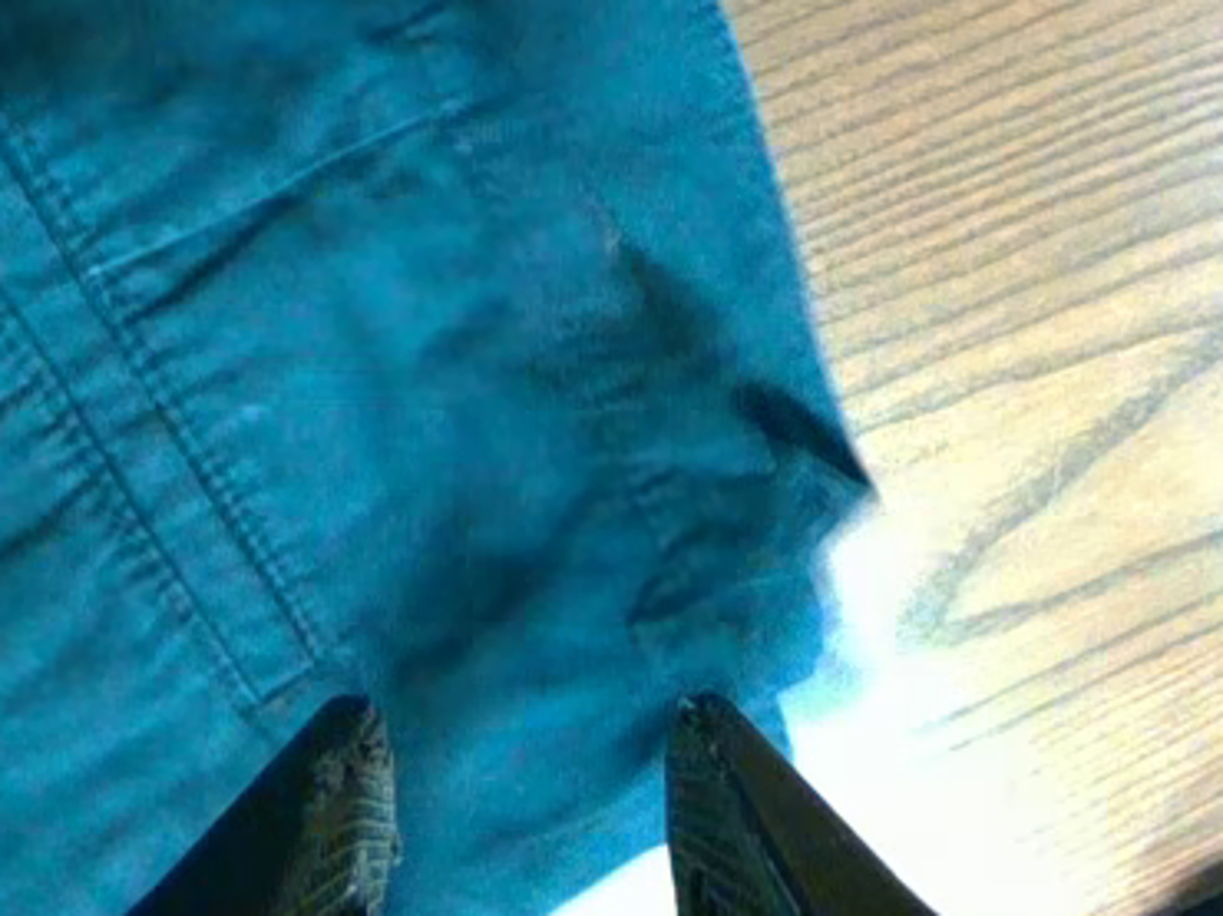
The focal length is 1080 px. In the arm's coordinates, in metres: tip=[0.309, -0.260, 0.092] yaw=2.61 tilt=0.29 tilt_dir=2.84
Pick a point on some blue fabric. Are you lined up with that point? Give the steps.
Blue fabric: at (140, 342)
Spot straight below the gripper: (362, 349)
Offset right in the picture ≈ -0.036 m
Offset up in the picture ≈ 0.004 m
Picture right, in the arm's axes = (cos(yaw), sin(yaw)) = (cos(2.61), sin(2.61)) = (-0.862, 0.507)
Picture up, in the arm's axes = (-sin(yaw), cos(yaw)) = (-0.507, -0.862)
Move = offset right · picture right + offset up · picture up = -0.036 · (-0.862, 0.507) + 0.004 · (-0.507, -0.862) = (0.029, -0.022) m
Target = tip + move = (0.309, -0.260) + (0.029, -0.022) = (0.338, -0.282) m
Distance to move = √(0.029² + (-0.022)²) = 0.036 m
Lined up (within 0.02 m)? 0.036 ≥ 0.02, so no
